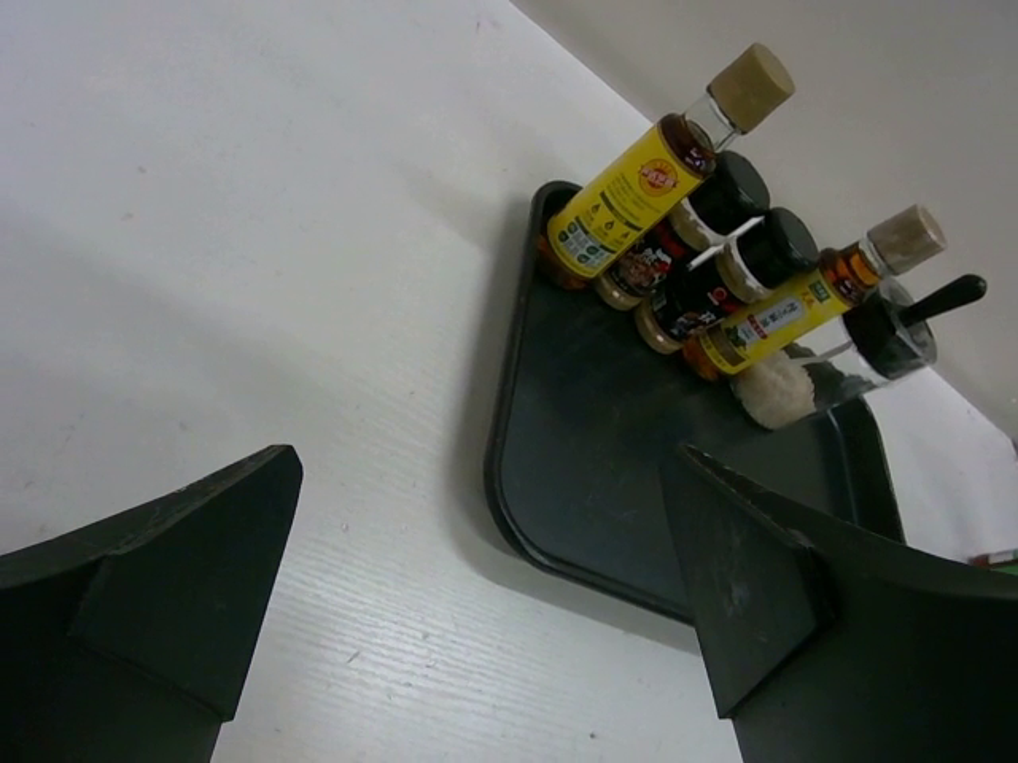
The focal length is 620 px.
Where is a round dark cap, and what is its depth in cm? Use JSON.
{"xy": [734, 197], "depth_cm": 31.3}
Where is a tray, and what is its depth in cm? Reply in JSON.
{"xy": [592, 409], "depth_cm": 33.9}
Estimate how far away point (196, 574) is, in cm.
10.1
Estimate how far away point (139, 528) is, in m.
0.092
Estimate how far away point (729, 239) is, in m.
0.341
